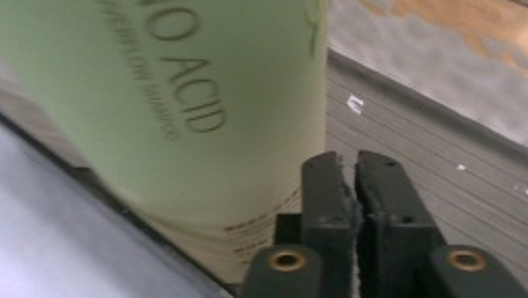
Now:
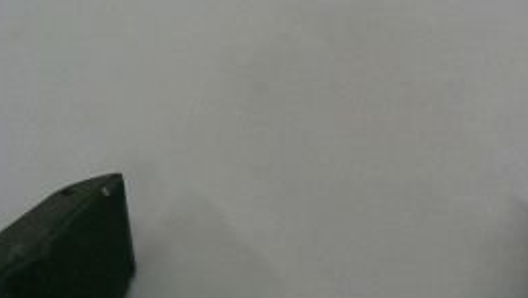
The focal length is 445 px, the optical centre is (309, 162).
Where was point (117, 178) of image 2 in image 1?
on the gripper
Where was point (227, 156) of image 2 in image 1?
out of view
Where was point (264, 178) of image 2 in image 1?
out of view
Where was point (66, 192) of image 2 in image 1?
on the gripper
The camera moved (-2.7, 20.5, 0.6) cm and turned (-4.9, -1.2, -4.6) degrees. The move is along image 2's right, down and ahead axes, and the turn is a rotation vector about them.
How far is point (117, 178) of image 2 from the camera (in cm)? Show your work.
Same point in image 1: it moves with the camera, so can't triangulate
Depth by eye: about 8.0 cm
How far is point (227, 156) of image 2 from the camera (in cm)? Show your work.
Same point in image 1: out of view, so can't triangulate
Depth by eye: about 10.7 cm
